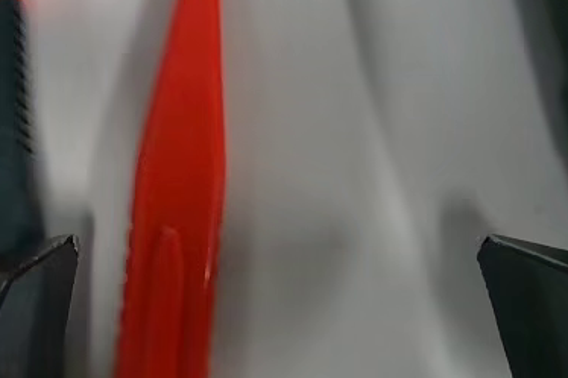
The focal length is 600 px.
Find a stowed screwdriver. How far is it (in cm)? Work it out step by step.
Pixel: (179, 176)
Opposite edges: (137, 169), (224, 177)
Size in the image = sqrt((224 - 137)^2 + (177 - 169)^2) = 87 px
Real size: about 1.5 cm
Distance = focal length * real size / size in the image = 600 * 1.5 / 87 = 10.3 cm
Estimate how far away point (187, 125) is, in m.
0.105
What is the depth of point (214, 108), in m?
0.106
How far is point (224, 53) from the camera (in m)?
0.111
